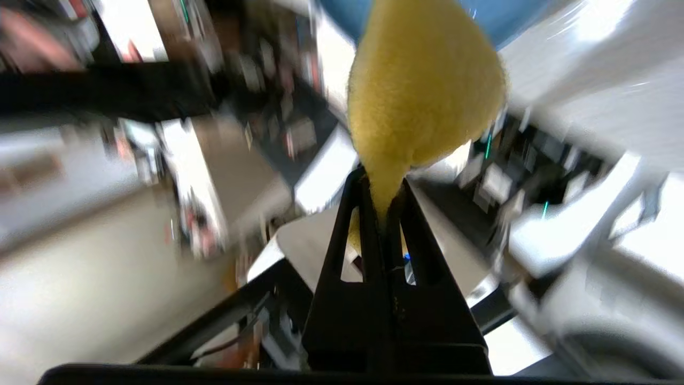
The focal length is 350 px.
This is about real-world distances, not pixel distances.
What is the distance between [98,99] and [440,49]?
39.2 cm

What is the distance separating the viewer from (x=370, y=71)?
0.336ft

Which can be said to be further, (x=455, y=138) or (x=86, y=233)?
(x=86, y=233)

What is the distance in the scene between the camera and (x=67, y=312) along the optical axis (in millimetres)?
3144

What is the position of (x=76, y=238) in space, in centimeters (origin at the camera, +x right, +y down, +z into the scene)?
(-229.3, 39.6, 294.3)

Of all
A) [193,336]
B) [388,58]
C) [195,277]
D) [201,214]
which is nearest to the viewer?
[388,58]

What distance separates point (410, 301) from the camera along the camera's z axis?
0.256 feet

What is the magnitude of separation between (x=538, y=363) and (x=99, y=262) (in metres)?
3.71

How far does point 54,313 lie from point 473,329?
414.9 centimetres

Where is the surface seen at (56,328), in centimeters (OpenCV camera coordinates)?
(-264.8, 125.7, 315.6)

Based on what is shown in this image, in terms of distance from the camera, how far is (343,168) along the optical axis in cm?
47.6

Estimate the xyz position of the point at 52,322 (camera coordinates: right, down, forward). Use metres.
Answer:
(-2.647, 1.184, 3.109)

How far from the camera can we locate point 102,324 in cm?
337.6

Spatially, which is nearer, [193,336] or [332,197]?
[193,336]

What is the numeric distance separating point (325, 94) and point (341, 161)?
0.10 metres

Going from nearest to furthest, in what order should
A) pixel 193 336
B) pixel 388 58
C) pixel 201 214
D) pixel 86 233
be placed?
pixel 388 58, pixel 193 336, pixel 201 214, pixel 86 233

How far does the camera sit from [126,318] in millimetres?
3485

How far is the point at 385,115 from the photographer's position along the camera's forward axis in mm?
101

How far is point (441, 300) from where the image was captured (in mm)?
78

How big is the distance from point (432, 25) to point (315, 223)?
0.20 meters

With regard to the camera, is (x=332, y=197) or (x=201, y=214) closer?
(x=332, y=197)

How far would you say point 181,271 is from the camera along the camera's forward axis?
11.808ft

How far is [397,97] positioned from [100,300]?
408.3 centimetres
